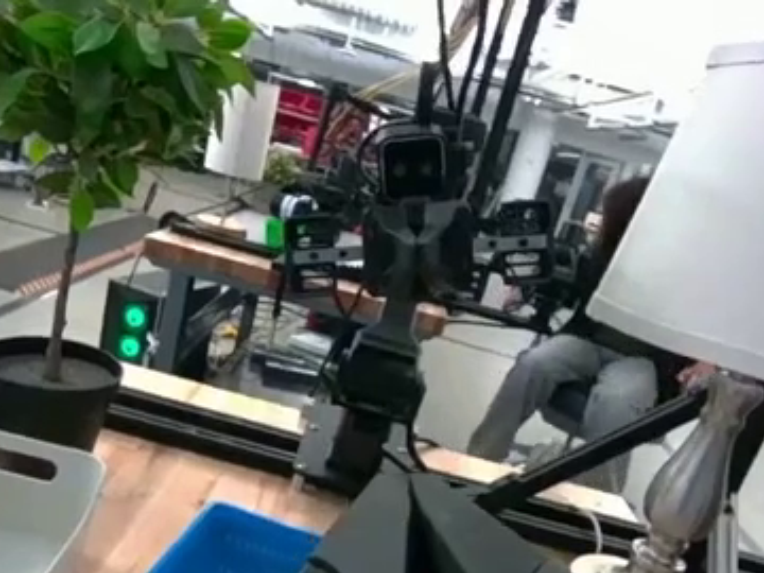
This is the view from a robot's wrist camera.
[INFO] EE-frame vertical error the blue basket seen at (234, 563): down by 24 cm
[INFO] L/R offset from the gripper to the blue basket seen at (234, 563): left by 10 cm
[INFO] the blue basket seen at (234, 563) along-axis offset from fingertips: 34 cm
